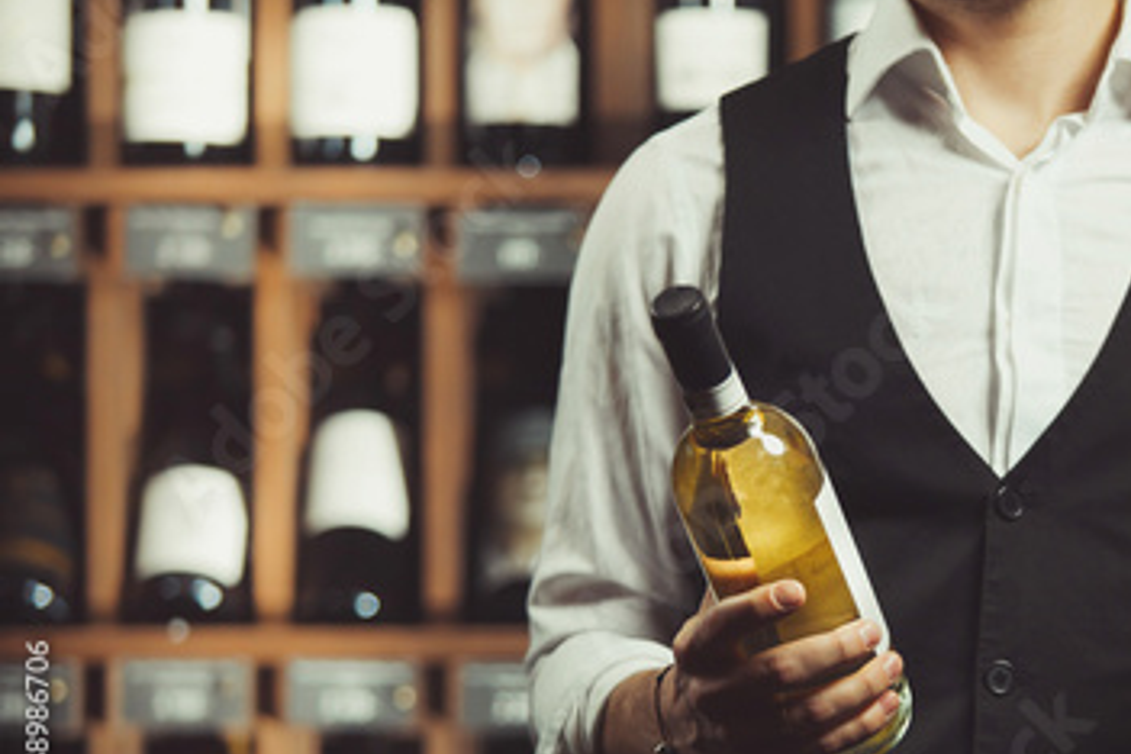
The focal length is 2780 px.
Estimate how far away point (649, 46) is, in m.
2.212
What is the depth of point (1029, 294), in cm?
152.2
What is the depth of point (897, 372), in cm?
149.7
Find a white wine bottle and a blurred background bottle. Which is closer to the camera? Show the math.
White wine bottle: at (765, 501), depth ≈ 141.6 cm
Blurred background bottle: at (194, 459), depth ≈ 235.3 cm
Comparison: 141.6 < 235.3
Closer: white wine bottle
